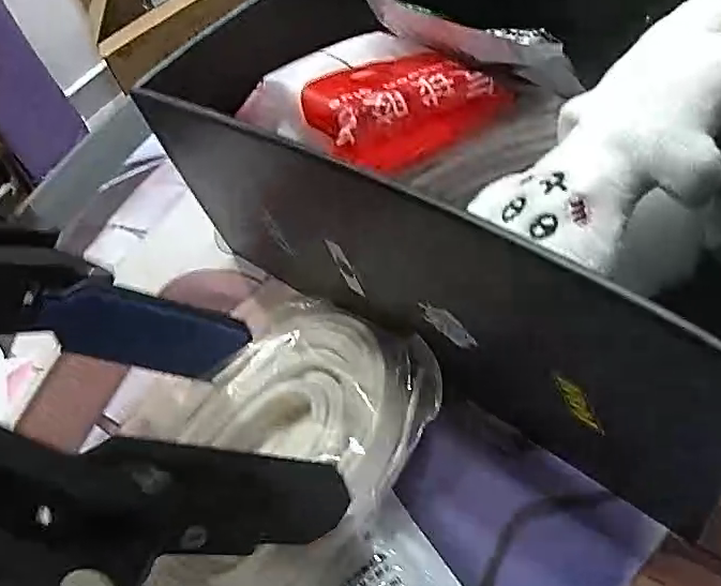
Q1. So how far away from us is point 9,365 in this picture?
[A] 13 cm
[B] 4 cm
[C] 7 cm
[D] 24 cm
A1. D

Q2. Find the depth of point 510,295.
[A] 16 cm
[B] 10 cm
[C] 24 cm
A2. B

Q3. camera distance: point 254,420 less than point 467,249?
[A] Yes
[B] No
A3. B

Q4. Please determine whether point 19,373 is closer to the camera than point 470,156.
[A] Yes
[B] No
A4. B

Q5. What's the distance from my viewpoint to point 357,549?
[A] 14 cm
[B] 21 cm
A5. A

